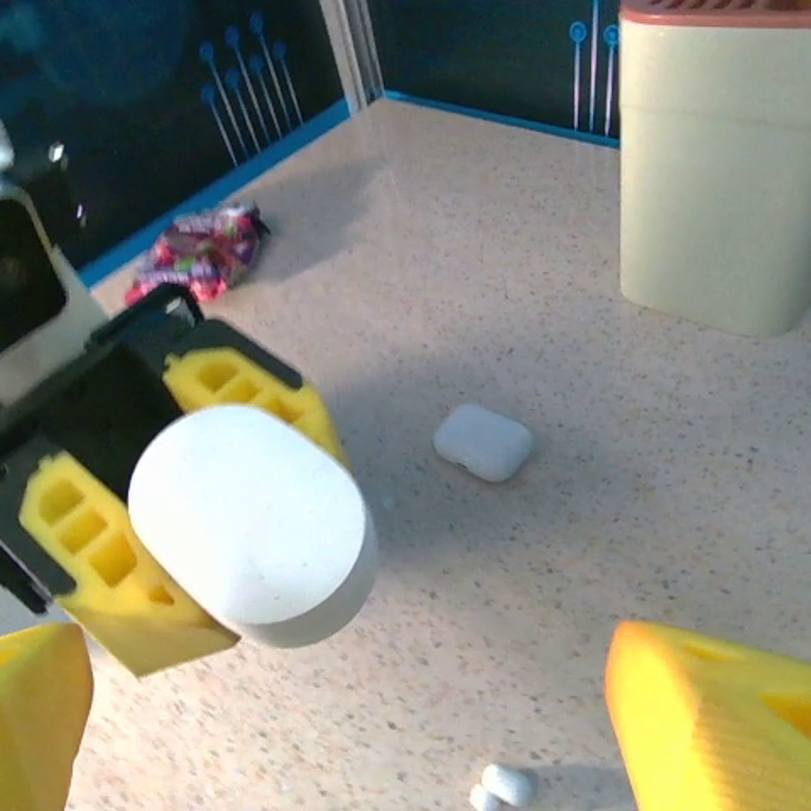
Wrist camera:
Q1. In this photo, is the smaller white case at x=482, y=443 on the right or the left side of the gripper?
A1. Right

Q2. Assuming the smaller white case at x=482, y=443 stays put, should the knife block at x=740, y=169 be carried down or up in the picture to reach it?
A2. Down

Q3. Is the knife block at x=740, y=169 over to the left of my hand?
A3. No

